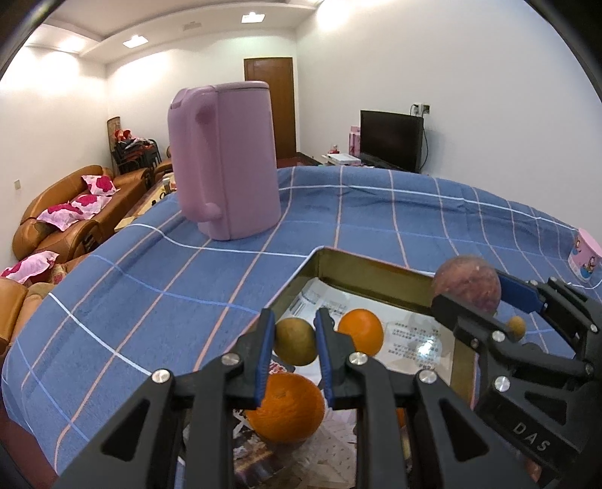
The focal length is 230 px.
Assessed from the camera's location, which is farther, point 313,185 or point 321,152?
point 321,152

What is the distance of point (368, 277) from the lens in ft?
0.664

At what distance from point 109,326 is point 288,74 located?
4568 millimetres

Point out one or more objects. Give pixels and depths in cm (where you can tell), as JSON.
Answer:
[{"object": "blue checked tablecloth", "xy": [151, 271], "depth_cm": 25.0}, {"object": "gold-walled tin tray", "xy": [376, 271], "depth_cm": 19.4}, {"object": "pink paper cup", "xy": [585, 260]}, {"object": "tall lilac kettle", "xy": [226, 162], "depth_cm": 25.9}, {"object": "small yellow fruit", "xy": [516, 326]}, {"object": "small olive-green fruit", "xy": [294, 341], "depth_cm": 11.1}]

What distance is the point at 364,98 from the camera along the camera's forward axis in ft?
6.109

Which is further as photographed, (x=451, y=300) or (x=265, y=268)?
(x=265, y=268)

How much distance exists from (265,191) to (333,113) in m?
2.931

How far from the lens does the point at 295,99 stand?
11.631 ft

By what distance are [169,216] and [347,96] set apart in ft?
8.778

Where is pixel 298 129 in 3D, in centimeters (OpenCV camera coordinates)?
(7.6, -242.1, 390.3)

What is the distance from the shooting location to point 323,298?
215mm

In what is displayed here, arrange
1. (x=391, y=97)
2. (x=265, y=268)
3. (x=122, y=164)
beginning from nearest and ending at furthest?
1. (x=265, y=268)
2. (x=391, y=97)
3. (x=122, y=164)

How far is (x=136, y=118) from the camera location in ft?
9.079

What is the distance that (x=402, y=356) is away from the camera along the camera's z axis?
0.522 feet

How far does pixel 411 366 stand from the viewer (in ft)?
0.493

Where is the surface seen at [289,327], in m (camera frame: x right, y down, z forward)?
(-0.003, 0.036, 0.115)

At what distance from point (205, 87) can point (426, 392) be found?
0.298 meters

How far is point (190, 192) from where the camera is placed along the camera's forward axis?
224 mm
